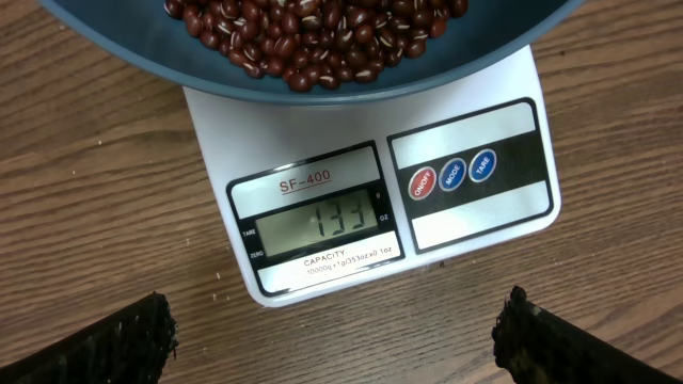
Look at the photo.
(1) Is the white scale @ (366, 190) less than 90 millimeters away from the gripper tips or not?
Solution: Yep.
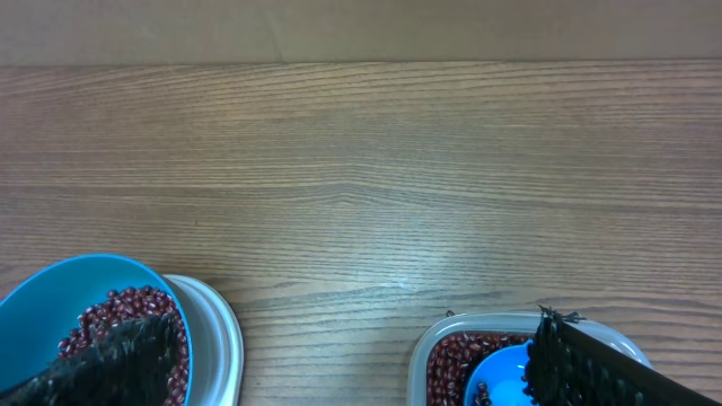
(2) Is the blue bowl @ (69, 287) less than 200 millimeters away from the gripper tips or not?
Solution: Nope.
